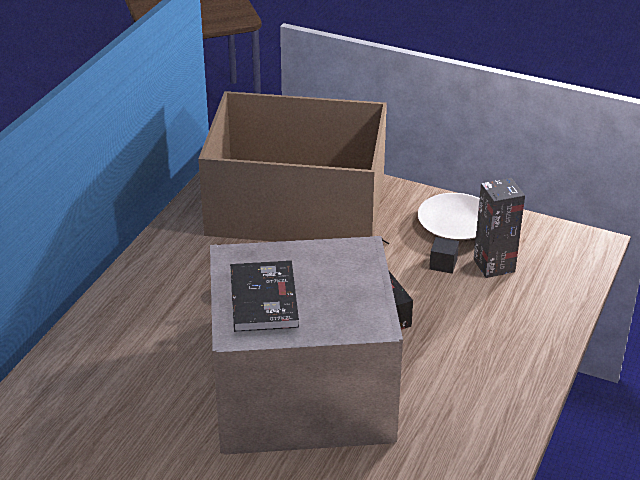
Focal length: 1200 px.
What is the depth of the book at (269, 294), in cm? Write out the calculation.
Actual size ≈ 11.7 cm
Edge pixels: (232, 297), (295, 293)
Size in the image = √((295 − 232)² + (297 − 293)²) = 63 px
Depth = focal length × actual size / size in the image = 1200 × 11.7 / 63 = 222.9 cm
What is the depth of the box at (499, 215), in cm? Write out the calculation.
Actual size ≈ 22.6 cm
Edge pixels: (494, 275), (503, 179)
Size in the image = √((503 − 494)² + (275 − 179)²) = 96 px
Depth = focal length × actual size / size in the image = 1200 × 22.6 / 96 = 282.5 cm
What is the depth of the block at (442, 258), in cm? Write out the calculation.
Actual size ≈ 7.5 cm
Edge pixels: (441, 271), (446, 239)
Size in the image = √((446 − 441)² + (271 − 239)²) = 32 px
Depth = focal length × actual size / size in the image = 1200 × 7.5 / 32 = 281.2 cm
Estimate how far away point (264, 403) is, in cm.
223.6
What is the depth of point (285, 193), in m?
2.75
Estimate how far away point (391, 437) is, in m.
2.32
